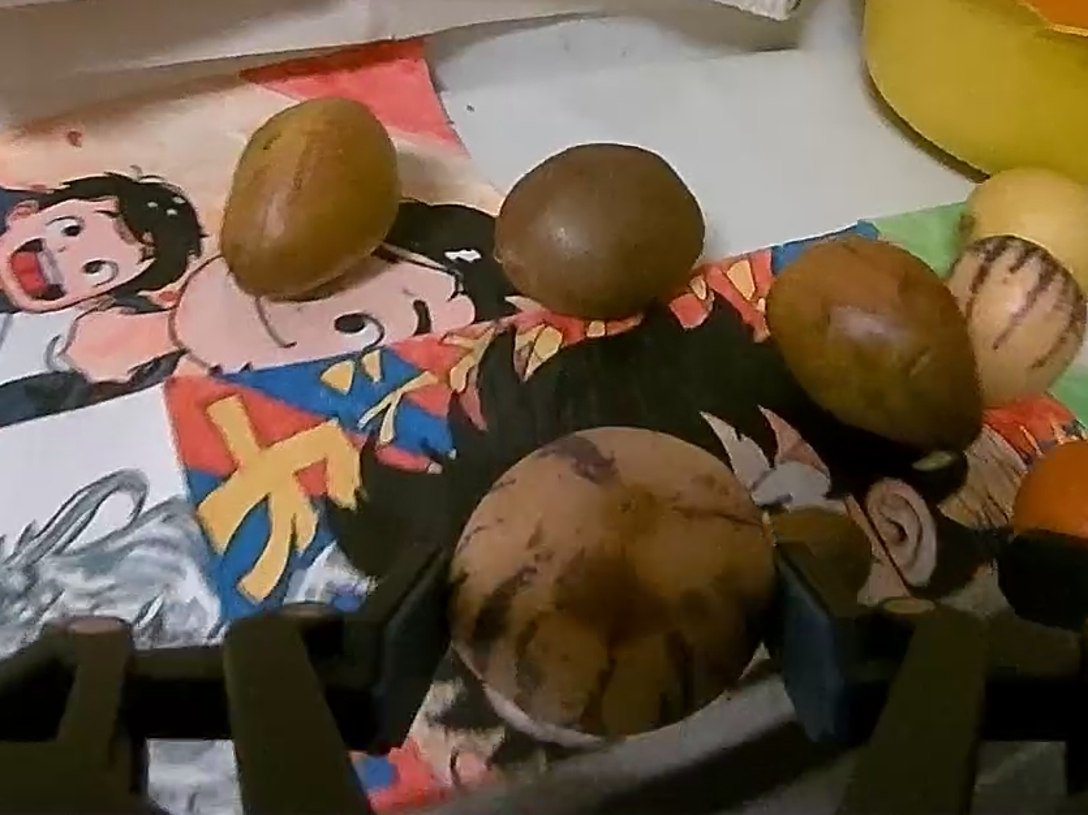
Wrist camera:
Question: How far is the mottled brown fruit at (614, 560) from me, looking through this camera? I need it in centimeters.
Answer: About 12.9 centimetres.

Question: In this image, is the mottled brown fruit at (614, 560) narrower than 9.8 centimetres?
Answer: Yes.

